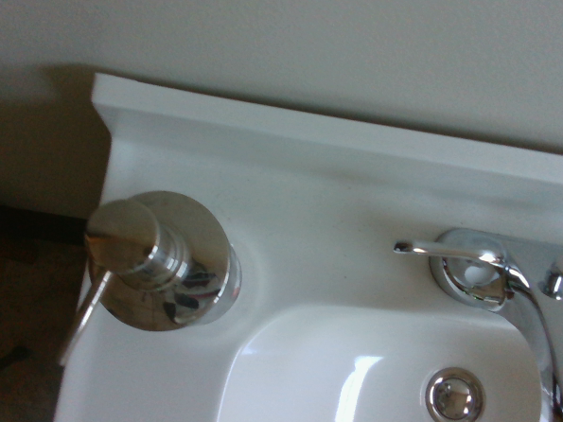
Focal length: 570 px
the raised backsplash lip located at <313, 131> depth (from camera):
38 cm
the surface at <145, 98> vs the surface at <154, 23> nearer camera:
the surface at <154, 23>
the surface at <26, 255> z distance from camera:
126 cm
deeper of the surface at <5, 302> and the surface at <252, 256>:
the surface at <5, 302>
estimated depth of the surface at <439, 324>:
41 cm
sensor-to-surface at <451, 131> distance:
40 cm
